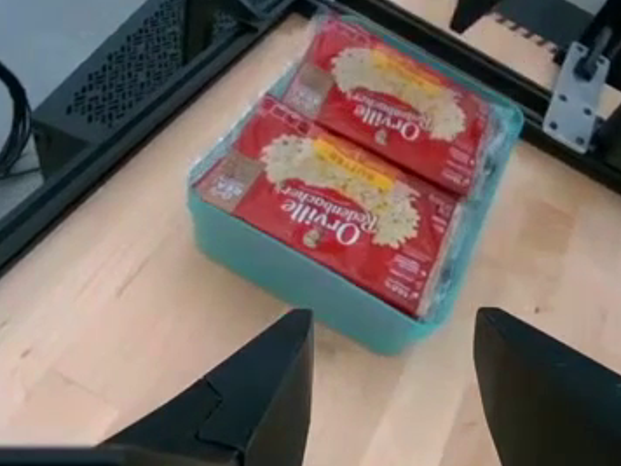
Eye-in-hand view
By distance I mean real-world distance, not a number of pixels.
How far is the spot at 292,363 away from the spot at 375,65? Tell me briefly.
They're about 40.6 cm apart.
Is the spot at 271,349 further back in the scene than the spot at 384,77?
No
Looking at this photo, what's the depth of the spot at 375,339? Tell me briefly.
37.6 cm from the camera.
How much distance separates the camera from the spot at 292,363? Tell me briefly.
I'd estimate 8.1 cm.
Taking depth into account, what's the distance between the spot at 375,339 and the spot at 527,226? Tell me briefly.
They're about 20.8 cm apart.
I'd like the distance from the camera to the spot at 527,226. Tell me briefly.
Close to 49.6 cm.
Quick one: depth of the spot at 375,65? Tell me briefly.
About 45.4 cm.
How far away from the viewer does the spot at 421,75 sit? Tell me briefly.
Roughly 45.9 cm from the viewpoint.
